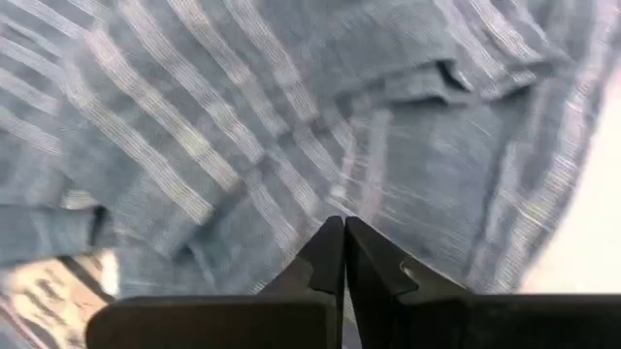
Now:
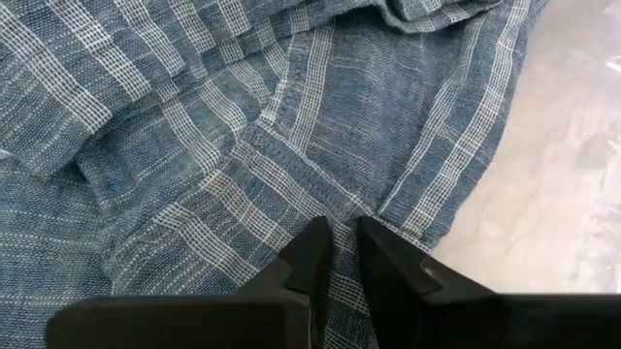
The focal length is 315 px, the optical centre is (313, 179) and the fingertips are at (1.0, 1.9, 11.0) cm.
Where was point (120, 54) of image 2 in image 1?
[216, 156]
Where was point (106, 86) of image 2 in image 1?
[206, 185]
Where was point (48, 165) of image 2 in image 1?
[170, 248]
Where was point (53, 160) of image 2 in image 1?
[174, 244]
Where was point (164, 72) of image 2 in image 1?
[249, 162]
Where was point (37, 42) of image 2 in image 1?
[161, 160]
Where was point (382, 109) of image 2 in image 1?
[449, 177]
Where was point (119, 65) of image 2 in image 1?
[215, 165]
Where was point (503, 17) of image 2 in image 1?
[572, 80]
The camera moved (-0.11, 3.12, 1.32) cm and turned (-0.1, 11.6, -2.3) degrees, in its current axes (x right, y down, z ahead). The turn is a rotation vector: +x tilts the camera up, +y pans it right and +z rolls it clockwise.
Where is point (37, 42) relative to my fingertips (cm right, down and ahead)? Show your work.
Match in image 1: (161, 160)
Lens distortion: small
Corrected for the turn = (161, 160) rotated by (0.1, -11.6, 2.3) degrees = (74, 149)
Parallax in y = 149 − 42 = 107 px
Pixels from centre = 149 − 179 = -30 px
Depth = (focal length × move down − pixels from centre × move ahead) / parallax = (315 × 3.12 − (-30) × 1.32) / 107 = (982.8 − (-39.6)) / 107 = 1022.4 / 107 = 9.6 cm
Right of the camera = (x − centre x) × depth / focal length = (37 − 313) × 9.6 / 315 = -8.4 cm
Down from the camera = (y − centre y) × depth / focal length = (42 − 179) × 9.6 / 315 = -4.2 cm
From the fingertips = (right, down, depth) − fingertips = (-8.4, -4.2, 9.6) − (1.0, 1.9, 11.0) = (-9.4, -6.1, -1.4) cm
Would closing now pinch that exact spot? no
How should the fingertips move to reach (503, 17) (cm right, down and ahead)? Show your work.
Match in image 1: (572, 80)
Lens distortion: small
Corrected for the turn = (572, 80) rotated by (0.1, -11.6, 2.3) degrees = (482, 100)
Parallax in y = 100 − 17 = 83 px
Pixels from centre = 100 − 179 = -79 px
Depth = (focal length × move down − pixels from centre × move ahead) / parallax = (315 × 3.12 − (-79) × 1.32) / 83 = (982.8 − (-104.28)) / 83 = 1087.08 / 83 = 13.1 cm
Right of the camera = (x − centre x) × depth / focal length = (503 − 313) × 13.1 / 315 = 7.9 cm
Down from the camera = (y − centre y) × depth / focal length = (17 − 179) × 13.1 / 315 = -6.7 cm
From the fingertips = (right, down, depth) − fingertips = (7.9, -6.7, 13.1) − (1.0, 1.9, 11.0) = (6.9, -8.6, 2.1) cm
Would closing now pinch that exact spot? no
